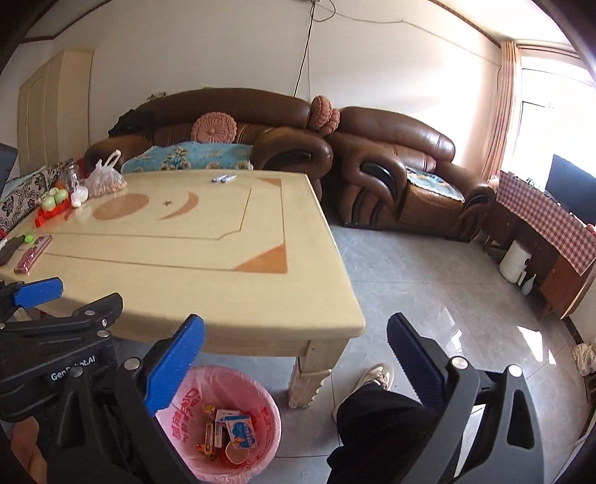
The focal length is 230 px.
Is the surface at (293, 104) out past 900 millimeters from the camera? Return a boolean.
True
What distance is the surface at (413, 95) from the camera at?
About 174.1 centimeters.
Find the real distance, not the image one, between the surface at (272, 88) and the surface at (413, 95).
About 144.9 centimeters.
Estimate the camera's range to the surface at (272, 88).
About 171.5 centimeters.
